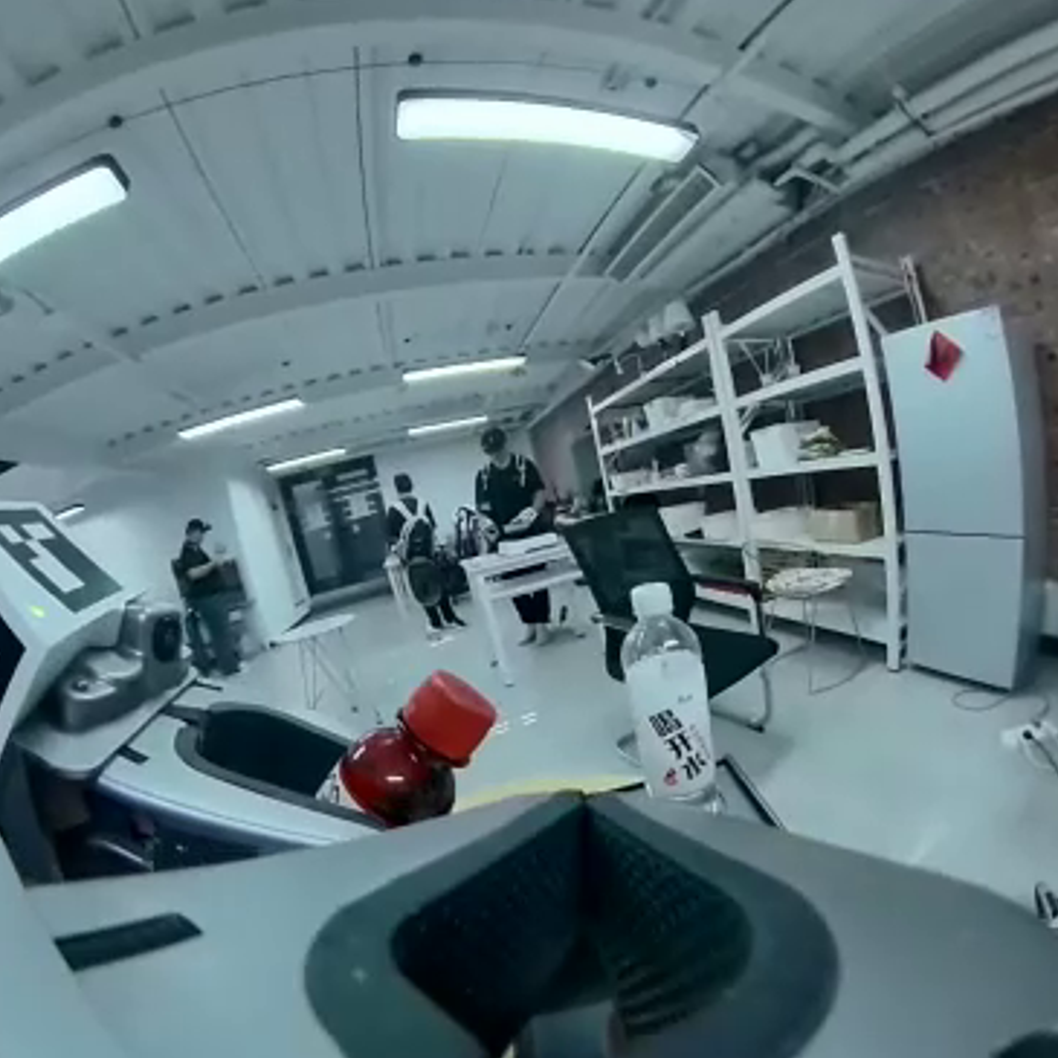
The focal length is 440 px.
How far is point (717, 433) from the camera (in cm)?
293.6
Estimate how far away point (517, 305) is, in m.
3.650
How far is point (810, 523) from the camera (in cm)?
211.6
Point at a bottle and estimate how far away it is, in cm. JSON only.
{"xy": [665, 673], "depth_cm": 32.1}
